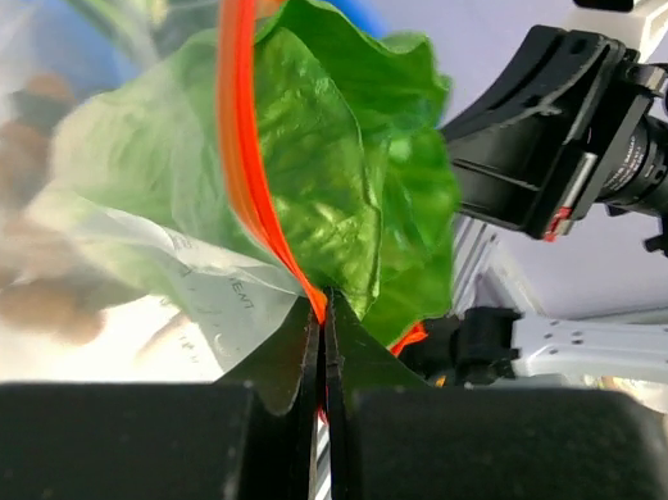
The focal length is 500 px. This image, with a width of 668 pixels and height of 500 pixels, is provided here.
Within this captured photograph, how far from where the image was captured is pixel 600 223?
2.561ft

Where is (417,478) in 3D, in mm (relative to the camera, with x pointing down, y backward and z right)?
(14, -30, 5)

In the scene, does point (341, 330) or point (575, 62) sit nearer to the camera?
point (341, 330)

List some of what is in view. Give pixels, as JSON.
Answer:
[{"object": "zipper", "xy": [242, 117]}]

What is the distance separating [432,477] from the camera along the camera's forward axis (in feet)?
0.10

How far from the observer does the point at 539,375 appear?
1.907 feet

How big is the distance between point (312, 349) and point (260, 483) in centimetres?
5.5

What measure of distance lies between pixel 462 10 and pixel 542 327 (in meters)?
0.44

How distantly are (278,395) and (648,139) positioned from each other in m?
0.27

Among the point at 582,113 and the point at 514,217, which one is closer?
the point at 582,113

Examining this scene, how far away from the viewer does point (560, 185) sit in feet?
0.81

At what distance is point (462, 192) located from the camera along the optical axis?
0.856ft

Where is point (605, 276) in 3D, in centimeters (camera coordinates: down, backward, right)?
(4.4, -83.6, 45.6)

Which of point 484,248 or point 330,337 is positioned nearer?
point 330,337

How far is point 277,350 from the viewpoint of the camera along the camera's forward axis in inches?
3.77

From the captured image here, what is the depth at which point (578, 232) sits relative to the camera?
0.81 metres

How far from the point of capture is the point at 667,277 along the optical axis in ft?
2.56

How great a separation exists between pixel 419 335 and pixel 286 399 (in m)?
0.62
